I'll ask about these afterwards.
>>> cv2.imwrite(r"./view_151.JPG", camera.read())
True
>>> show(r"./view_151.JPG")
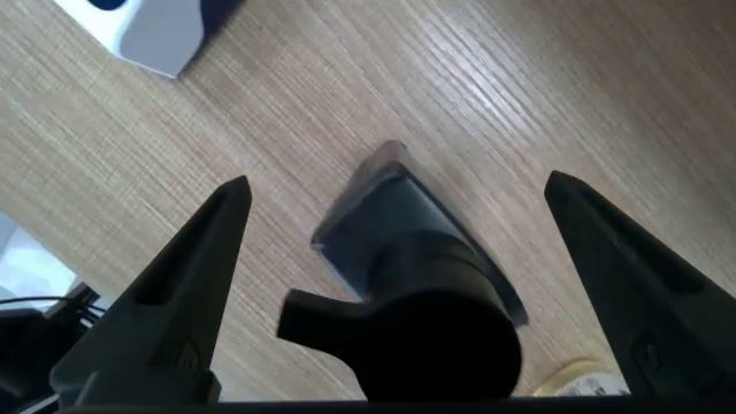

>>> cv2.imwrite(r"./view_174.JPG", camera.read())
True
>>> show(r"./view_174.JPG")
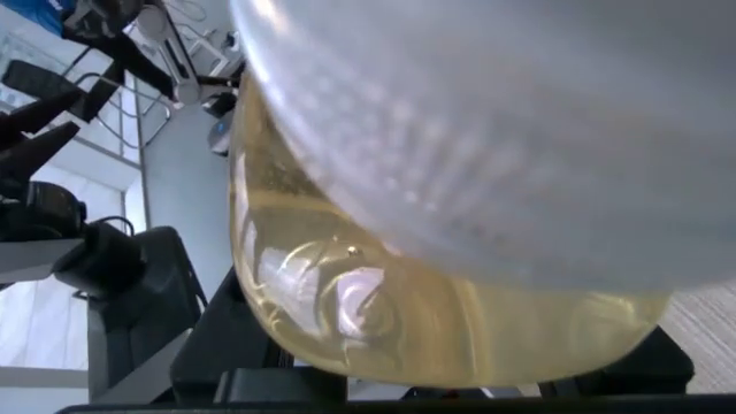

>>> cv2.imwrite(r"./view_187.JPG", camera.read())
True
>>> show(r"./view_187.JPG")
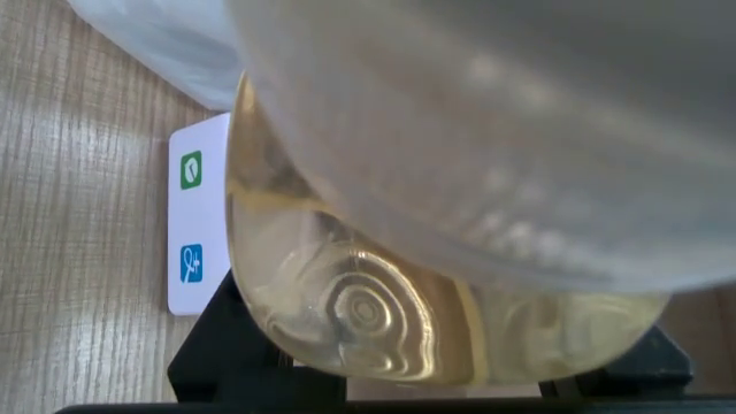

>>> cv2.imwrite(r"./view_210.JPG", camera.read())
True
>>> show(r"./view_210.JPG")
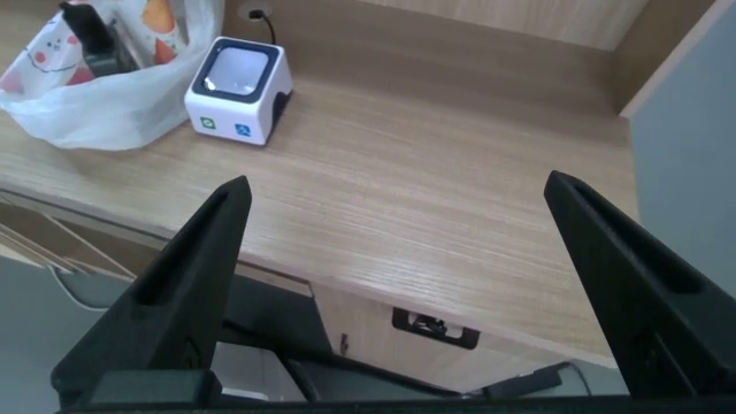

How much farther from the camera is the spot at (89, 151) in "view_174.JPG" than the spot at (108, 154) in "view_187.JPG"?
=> 232.5 centimetres
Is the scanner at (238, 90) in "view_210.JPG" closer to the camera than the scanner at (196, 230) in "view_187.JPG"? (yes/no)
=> no
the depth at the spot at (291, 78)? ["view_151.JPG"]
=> approx. 20.3 centimetres
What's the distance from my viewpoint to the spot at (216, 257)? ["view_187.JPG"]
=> approx. 18.6 centimetres
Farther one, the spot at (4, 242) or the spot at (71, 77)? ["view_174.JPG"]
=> the spot at (71, 77)
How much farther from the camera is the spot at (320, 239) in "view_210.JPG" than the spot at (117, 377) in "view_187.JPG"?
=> 24.2 centimetres
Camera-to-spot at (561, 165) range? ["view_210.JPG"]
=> approx. 49.7 centimetres
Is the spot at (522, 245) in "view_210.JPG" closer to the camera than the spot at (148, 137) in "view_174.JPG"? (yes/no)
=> yes
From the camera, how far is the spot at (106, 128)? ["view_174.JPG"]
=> approx. 287.6 centimetres
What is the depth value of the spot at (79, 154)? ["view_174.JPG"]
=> approx. 251.8 centimetres
